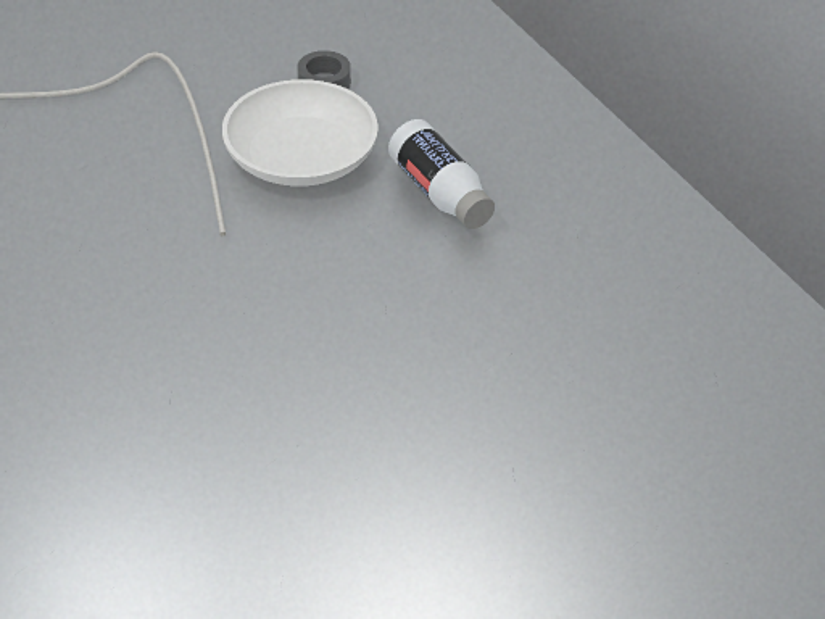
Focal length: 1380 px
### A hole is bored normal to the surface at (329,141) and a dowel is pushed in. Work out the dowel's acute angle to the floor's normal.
0°.

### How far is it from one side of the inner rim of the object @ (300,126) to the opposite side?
0.123 m.

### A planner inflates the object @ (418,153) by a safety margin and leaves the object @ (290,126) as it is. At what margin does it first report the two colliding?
0.013 m.

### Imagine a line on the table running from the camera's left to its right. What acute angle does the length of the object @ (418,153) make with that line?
58°.

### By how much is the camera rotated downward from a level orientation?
46°.

